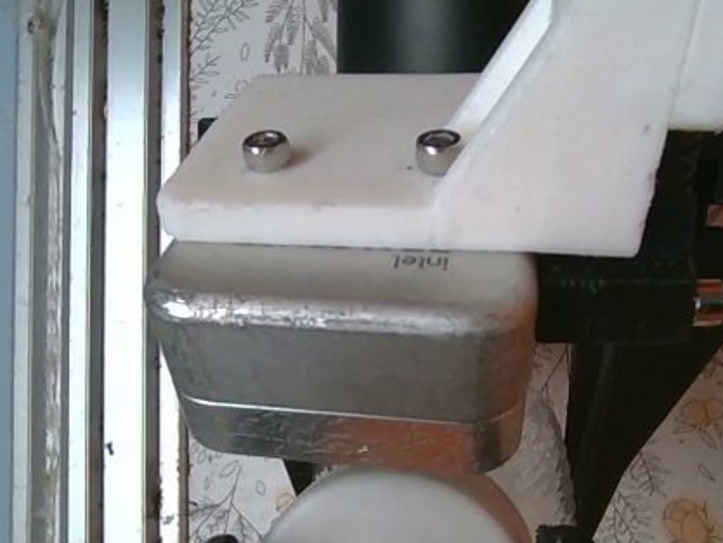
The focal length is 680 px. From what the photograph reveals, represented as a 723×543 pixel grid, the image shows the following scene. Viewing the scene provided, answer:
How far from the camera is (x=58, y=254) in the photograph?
33.2 centimetres

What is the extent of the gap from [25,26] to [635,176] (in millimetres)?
364

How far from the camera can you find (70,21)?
1.130 feet

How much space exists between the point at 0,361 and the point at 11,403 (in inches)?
0.84

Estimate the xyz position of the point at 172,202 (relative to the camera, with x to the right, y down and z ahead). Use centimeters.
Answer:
(-2.0, -0.7, 7.4)

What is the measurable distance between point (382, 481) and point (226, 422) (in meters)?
0.023

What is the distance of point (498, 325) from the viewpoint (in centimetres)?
6.3

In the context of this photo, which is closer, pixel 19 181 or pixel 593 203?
pixel 593 203

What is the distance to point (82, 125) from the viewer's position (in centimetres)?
33.8

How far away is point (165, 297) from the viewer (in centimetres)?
7.0

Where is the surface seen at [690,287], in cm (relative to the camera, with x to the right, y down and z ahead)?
(3.3, 0.2, 6.8)

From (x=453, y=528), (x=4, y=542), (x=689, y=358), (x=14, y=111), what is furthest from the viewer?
(x=14, y=111)

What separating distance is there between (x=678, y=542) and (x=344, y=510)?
22.8 cm

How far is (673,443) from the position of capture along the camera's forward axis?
26.3 cm

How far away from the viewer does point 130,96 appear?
336 millimetres

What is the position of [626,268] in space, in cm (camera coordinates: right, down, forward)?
(2.7, 0.0, 6.9)

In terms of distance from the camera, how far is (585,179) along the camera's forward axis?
0.064m

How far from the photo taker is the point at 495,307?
2.52 inches

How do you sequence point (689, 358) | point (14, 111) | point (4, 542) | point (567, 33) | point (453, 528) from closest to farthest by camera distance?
point (567, 33), point (453, 528), point (689, 358), point (4, 542), point (14, 111)

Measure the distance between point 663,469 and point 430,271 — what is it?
239 mm

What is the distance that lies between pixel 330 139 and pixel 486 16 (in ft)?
0.186

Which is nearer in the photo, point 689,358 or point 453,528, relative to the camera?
point 453,528
